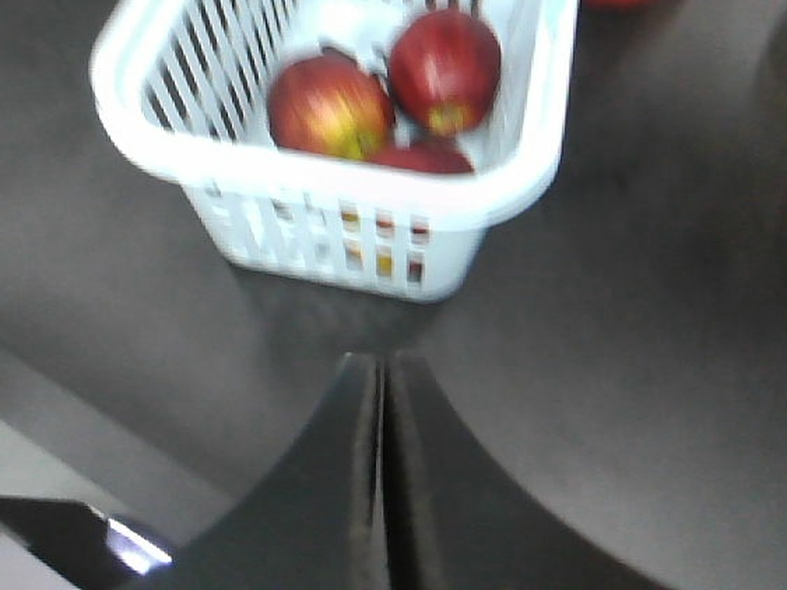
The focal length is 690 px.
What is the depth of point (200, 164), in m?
0.278
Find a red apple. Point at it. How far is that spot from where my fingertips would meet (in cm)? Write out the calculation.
Where the fingertips would meet: pixel (380, 410), depth ≈ 12.0 cm
Red apple: pixel (446, 55), depth ≈ 40.1 cm
Ahead = object depth − fingertip depth = 40.1 − 12.0 = 28.1 cm
Right of the fingertips ≈ 3.8 cm
Down from the fingertips ≈ -13.5 cm
Distance = √(ahead² + right² + down²) = √(28.1² + 3.8² + (-13.5)²) = 31.4 cm
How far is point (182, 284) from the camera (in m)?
0.406
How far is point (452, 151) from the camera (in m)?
0.382
